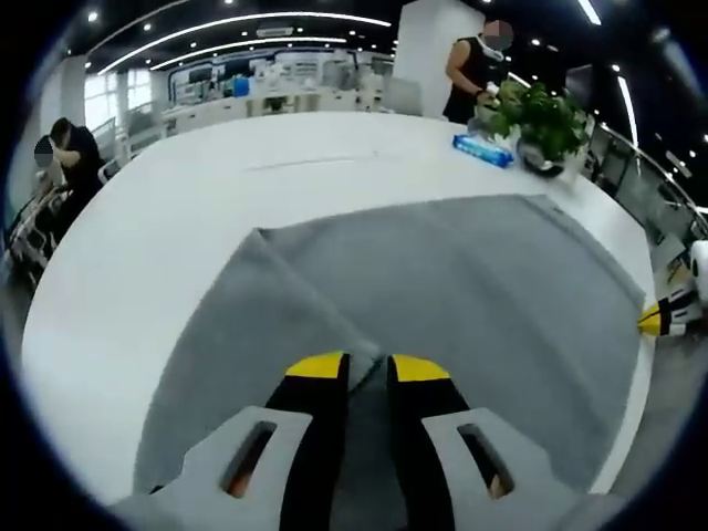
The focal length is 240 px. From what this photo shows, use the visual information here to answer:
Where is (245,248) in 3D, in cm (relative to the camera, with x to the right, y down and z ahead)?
(-10.3, -0.8, 18.7)

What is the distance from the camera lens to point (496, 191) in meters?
0.356

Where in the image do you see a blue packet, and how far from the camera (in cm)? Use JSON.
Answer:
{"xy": [482, 149], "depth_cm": 50.2}

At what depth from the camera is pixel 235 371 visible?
111 mm

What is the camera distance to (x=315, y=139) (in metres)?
0.460

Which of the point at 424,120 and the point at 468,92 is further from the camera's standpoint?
the point at 468,92

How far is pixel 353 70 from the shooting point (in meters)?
2.474

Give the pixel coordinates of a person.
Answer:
(476, 68)

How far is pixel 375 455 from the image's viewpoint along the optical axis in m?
0.087

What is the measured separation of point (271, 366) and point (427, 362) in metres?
0.086

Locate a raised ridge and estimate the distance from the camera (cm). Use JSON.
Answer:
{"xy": [299, 288], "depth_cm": 16.4}

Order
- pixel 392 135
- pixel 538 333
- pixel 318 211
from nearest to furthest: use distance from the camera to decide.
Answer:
pixel 538 333 → pixel 318 211 → pixel 392 135

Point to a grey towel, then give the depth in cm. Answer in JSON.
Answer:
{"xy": [487, 299], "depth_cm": 17.2}

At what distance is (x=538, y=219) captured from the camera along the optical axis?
11.99 inches

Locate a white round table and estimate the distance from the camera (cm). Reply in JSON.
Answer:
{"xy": [220, 177], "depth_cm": 29.9}

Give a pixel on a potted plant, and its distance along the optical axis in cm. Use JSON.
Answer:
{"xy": [542, 122], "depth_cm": 42.2}

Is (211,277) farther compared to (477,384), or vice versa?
(211,277)

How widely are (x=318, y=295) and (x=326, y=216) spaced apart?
0.104 meters

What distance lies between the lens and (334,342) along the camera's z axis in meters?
0.135

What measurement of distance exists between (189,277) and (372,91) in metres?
2.897

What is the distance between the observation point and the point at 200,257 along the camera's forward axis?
0.177 metres

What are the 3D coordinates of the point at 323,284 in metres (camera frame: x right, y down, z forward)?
(-0.029, 0.020, 0.171)

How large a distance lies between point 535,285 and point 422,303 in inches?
5.21
